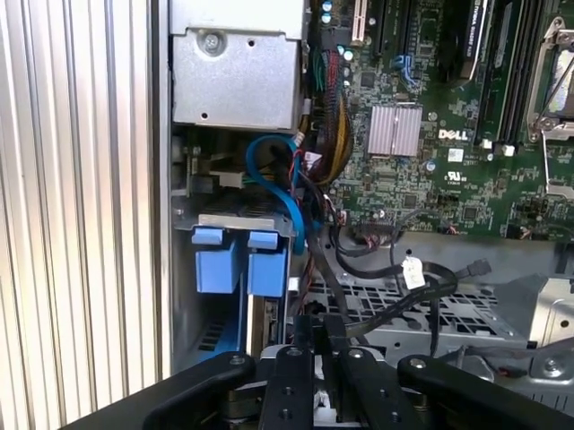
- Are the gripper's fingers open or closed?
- Closed, or nearly so
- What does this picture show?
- A black robot gripper reaches over the inside of an opened Dell computer, with a green motherboard, a metal box, blue plastic parts and loose cables, beside a ribbed light-coloured surface.
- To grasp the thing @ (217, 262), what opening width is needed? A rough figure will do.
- 28 millimetres
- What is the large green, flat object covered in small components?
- A circuit board
